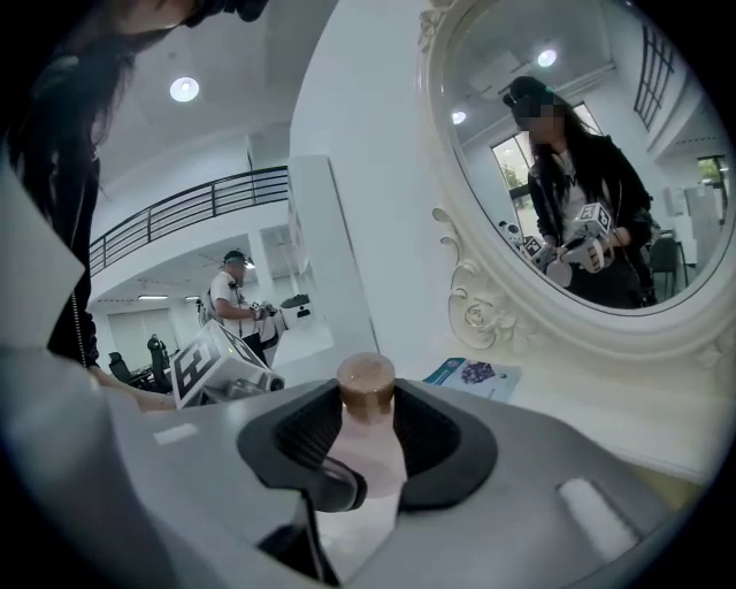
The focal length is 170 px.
| the surface at <516, 337> observed depth | 242 millimetres |
| estimated depth of the surface at <216, 346> | 107 millimetres |
| the brown cap near <366, 379> depth estimate | 92 millimetres |
| sensor-to-surface at <418, 397> distance | 75 millimetres |
